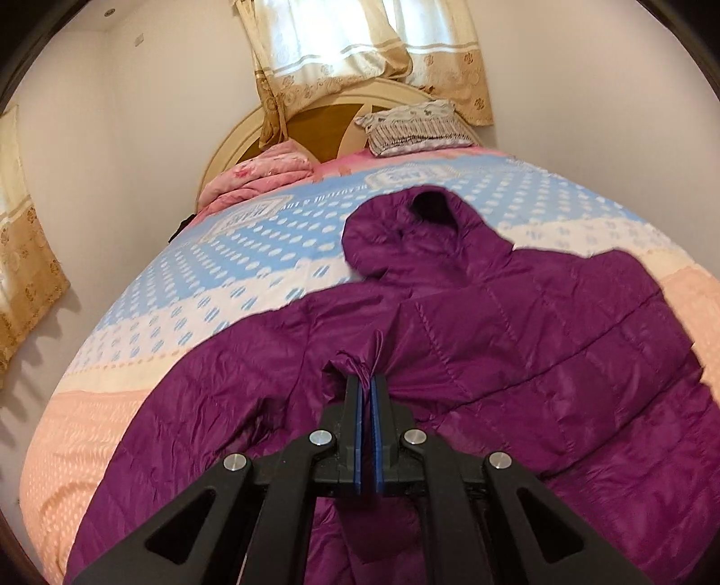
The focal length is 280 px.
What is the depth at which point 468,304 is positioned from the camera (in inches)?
6.79

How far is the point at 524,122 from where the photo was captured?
4.345 feet

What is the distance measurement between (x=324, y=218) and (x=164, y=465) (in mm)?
594

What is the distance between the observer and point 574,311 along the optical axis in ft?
0.566

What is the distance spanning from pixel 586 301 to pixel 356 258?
0.282 meters

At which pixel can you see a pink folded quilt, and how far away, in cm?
(266, 173), 114.3 cm

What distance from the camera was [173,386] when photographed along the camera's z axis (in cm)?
23.3

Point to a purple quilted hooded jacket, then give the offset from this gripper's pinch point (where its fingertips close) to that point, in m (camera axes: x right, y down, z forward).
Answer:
[518,324], offset (0.103, -0.025, 0.032)

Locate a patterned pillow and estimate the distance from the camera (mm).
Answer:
(414, 128), 1236 mm

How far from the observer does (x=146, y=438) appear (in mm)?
196

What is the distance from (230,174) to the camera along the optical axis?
1121 millimetres

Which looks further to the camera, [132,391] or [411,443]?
[132,391]

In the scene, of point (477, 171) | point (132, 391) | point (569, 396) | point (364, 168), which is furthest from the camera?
point (364, 168)

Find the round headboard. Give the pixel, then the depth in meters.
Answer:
[315,122], 1.364 meters

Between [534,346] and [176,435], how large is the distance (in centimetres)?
30.8

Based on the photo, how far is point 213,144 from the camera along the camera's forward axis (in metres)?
1.394

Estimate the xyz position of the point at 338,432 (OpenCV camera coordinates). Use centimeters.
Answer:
(-0.7, 3.7, 7.8)

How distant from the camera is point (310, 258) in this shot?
1.553 ft

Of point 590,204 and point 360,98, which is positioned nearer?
point 590,204

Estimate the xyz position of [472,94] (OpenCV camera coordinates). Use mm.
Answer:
(698, -1370, 1257)

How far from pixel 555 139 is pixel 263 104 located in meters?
1.971
